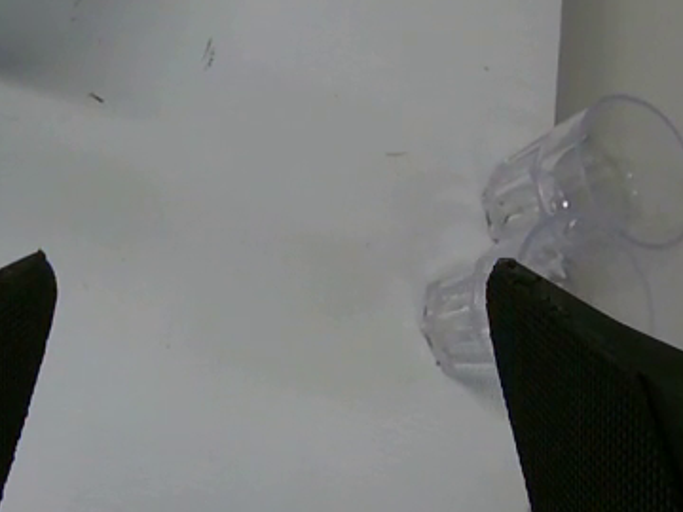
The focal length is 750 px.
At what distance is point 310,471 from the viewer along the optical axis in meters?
0.364

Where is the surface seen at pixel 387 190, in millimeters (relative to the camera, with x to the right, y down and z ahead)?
(26, -37, 419)

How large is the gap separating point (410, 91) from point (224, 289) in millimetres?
170

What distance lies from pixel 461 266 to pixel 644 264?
9.9cm

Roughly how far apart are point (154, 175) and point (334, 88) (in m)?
0.120

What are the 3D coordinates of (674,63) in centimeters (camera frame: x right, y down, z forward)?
(19.8, -11.5, 44.4)

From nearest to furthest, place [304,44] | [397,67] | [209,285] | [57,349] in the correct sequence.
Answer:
[57,349] < [209,285] < [304,44] < [397,67]

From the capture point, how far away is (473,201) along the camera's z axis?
0.445 meters

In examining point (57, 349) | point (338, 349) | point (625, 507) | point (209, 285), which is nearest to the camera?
point (625, 507)

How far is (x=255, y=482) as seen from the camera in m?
0.351

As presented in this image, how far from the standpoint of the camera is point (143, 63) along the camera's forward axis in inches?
14.40

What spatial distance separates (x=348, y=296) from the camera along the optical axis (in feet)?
1.289

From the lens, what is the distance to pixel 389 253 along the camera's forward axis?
0.411m

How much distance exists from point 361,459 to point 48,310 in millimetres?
256

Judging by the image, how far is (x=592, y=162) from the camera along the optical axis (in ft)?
1.494

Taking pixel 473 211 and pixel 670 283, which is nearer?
pixel 670 283

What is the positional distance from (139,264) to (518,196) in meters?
0.215

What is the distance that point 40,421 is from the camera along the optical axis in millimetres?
313

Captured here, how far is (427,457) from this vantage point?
15.56 inches

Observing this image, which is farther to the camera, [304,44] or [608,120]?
[608,120]

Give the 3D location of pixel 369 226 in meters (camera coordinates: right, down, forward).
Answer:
(0.014, -0.017, 0.408)

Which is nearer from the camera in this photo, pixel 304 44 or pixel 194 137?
pixel 194 137

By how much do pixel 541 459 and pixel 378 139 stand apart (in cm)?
31.9
